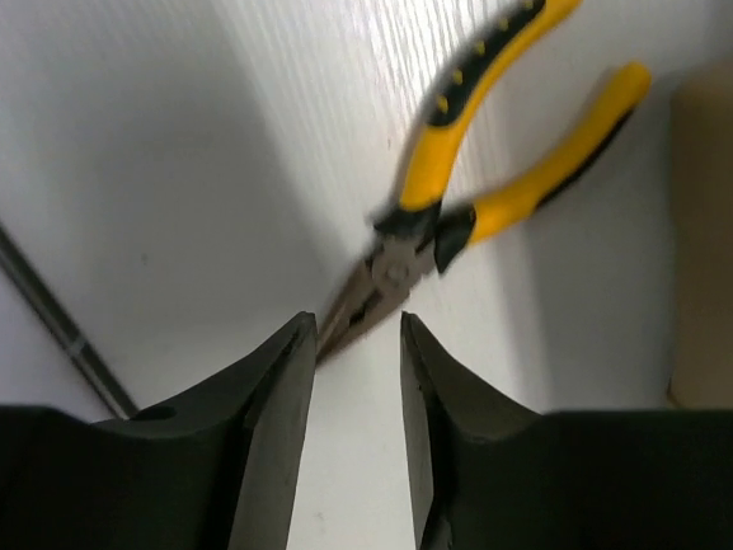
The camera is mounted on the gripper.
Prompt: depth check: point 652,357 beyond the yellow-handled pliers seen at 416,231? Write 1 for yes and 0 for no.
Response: 1

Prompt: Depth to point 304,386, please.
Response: 0.138 m

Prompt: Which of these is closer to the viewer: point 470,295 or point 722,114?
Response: Point 722,114

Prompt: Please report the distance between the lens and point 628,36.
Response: 0.163 m

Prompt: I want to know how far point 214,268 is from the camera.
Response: 0.183 m

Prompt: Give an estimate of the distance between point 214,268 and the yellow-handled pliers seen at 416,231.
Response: 0.075 m

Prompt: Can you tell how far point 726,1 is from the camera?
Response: 0.162 m

